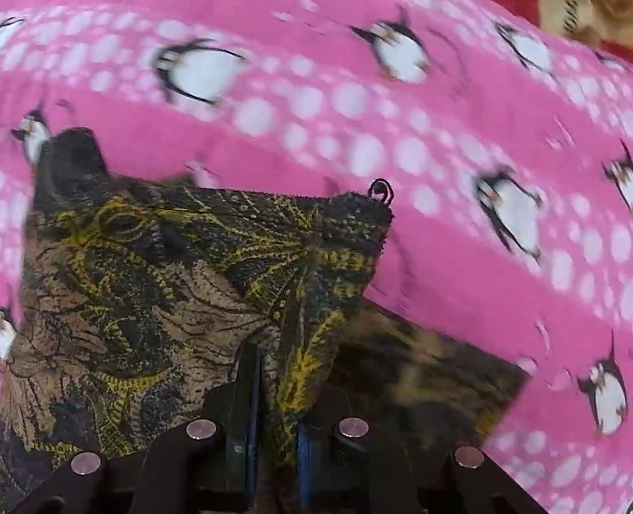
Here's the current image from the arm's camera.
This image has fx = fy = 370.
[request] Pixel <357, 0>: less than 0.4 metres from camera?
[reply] yes
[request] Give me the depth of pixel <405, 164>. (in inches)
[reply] roughly 7.4 inches
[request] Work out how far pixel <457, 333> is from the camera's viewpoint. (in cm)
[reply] roughly 17.3 centimetres
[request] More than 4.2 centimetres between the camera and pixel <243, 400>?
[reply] yes
